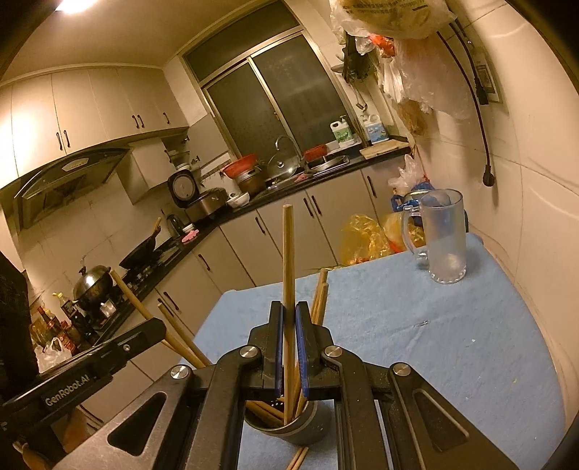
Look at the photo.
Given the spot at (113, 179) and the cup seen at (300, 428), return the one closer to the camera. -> the cup seen at (300, 428)
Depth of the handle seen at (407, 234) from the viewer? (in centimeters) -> roughly 36cm
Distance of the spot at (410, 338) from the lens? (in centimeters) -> roughly 27cm
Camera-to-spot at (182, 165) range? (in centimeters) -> roughly 181cm
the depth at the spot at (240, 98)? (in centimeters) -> roughly 165cm
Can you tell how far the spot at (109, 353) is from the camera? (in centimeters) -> roughly 9cm
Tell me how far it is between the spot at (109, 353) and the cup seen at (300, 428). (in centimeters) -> roughly 19cm
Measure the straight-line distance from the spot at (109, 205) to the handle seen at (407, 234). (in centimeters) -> roughly 182cm
